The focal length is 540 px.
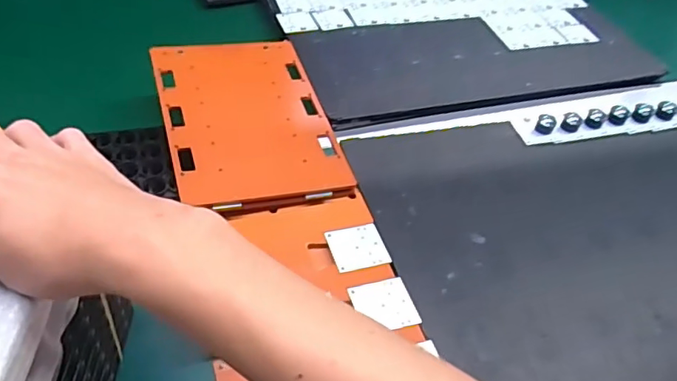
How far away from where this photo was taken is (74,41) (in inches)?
33.89

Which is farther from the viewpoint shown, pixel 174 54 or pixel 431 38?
pixel 431 38

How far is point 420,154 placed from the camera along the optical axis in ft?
1.968

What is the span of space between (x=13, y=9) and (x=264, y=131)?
0.566 metres

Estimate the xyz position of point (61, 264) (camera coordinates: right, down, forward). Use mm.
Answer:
(-120, 32, 224)

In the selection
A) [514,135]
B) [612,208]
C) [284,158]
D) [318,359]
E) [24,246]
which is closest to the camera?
[318,359]

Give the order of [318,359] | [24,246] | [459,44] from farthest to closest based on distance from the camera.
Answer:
[459,44], [24,246], [318,359]

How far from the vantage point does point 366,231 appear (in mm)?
475

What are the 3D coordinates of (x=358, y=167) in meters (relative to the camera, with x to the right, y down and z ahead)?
(0.019, -0.023, 0.565)

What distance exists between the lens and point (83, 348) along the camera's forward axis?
325mm

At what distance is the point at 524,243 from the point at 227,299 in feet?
1.276

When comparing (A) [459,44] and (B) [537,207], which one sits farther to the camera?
(A) [459,44]

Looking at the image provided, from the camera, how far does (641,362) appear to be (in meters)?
0.449

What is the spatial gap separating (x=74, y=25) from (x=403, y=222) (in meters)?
0.647

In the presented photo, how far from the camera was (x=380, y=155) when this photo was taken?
584mm

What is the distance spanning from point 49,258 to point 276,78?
0.387 m

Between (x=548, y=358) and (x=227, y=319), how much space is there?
32.7 cm

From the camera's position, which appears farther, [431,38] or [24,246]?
[431,38]

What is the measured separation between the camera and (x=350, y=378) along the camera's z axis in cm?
19.6

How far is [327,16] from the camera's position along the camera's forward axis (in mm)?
750

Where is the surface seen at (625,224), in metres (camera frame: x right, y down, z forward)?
(0.280, 0.035, 0.547)

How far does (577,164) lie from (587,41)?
0.261 m

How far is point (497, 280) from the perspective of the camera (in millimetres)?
489
